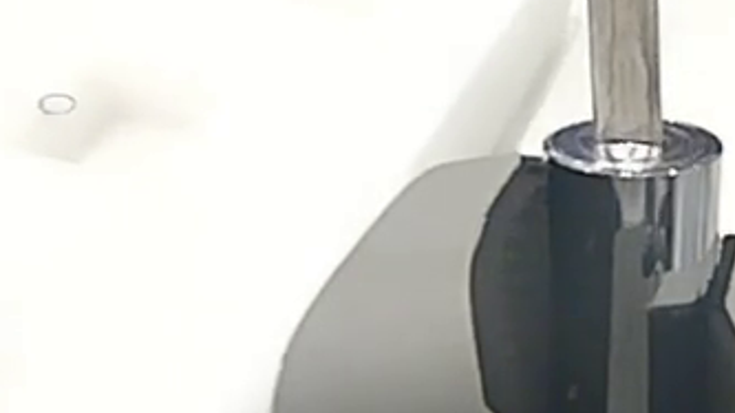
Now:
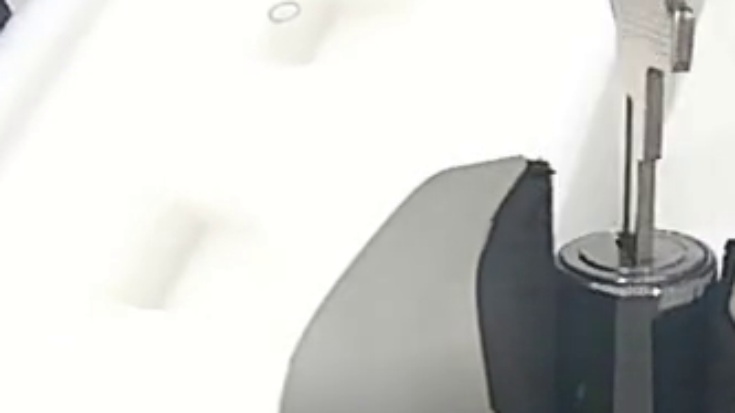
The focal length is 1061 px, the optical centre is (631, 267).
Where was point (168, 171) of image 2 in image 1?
out of view
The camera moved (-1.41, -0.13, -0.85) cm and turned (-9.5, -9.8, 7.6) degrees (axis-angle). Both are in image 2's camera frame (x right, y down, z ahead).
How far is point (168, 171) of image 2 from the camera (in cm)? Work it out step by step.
Same point in image 1: out of view, so can't triangulate
Estimated depth ~ 31.1 cm
